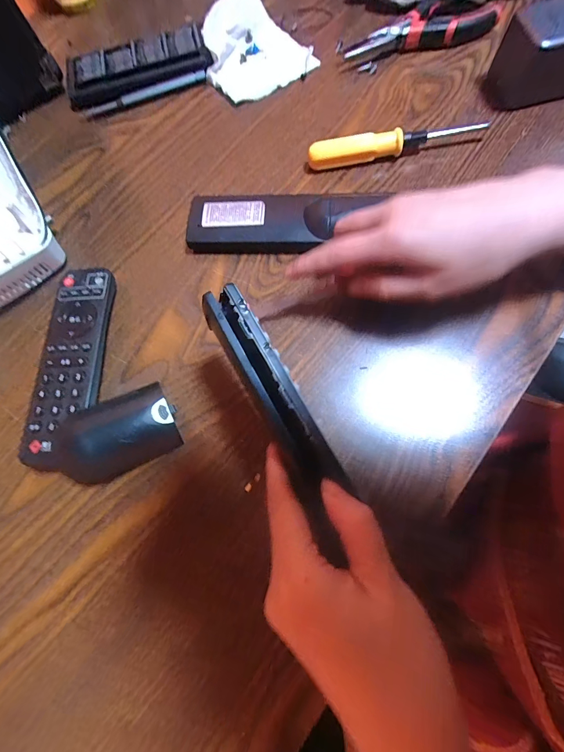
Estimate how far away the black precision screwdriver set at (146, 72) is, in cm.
34.1
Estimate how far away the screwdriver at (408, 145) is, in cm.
29.5
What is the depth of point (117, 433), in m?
0.222
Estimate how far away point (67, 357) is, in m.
0.238
